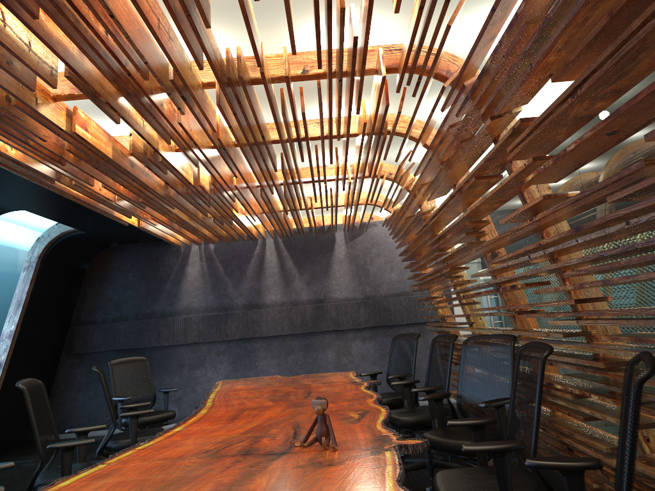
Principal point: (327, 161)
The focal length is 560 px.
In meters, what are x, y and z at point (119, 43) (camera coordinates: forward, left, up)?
(2.92, 1.08, 0.61)

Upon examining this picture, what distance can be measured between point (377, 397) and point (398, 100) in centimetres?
285

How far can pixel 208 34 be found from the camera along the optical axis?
3.17 meters

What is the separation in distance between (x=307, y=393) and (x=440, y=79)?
3.14 m

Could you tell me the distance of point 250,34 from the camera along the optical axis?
2.93 m

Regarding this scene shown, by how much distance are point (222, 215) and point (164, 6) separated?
4.01 m

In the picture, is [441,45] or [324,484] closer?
[324,484]

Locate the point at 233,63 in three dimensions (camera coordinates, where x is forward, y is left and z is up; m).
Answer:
(3.61, 0.60, 0.63)

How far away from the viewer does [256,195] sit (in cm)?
657

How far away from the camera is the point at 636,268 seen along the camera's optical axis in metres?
4.28

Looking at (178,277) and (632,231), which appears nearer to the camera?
(632,231)

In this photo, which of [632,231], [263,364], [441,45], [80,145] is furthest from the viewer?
[263,364]

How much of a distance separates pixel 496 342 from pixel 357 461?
7.03 feet

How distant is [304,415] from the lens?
156 inches

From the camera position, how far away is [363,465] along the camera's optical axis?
2445 mm

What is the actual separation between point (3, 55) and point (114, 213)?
163 inches

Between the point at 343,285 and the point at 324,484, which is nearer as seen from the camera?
the point at 324,484

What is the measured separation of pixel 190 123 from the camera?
441 cm

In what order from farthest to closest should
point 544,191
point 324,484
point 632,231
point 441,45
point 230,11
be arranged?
point 230,11
point 544,191
point 441,45
point 632,231
point 324,484

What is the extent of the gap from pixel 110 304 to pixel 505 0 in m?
8.93

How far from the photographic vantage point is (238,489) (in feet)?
7.40

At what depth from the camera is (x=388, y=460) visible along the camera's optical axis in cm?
249

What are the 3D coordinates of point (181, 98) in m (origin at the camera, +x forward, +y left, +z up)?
(3.85, 1.00, 0.43)
